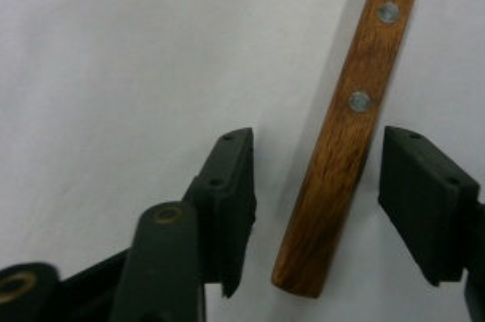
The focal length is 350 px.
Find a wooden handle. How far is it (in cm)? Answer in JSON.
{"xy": [343, 142], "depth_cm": 10.2}
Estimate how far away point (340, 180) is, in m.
0.105
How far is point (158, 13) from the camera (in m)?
0.114
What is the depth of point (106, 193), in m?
0.114
